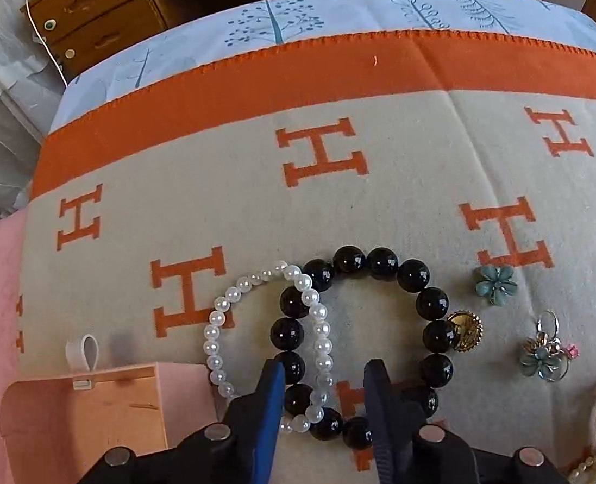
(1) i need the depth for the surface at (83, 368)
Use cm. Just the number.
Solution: 13.5
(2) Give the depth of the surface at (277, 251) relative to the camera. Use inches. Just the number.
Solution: 6.7
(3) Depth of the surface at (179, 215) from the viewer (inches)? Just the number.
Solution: 7.4
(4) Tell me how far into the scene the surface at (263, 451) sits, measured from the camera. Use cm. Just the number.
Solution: 7.2
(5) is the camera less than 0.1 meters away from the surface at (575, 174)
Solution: no
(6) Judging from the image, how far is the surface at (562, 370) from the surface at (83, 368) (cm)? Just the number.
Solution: 24.7
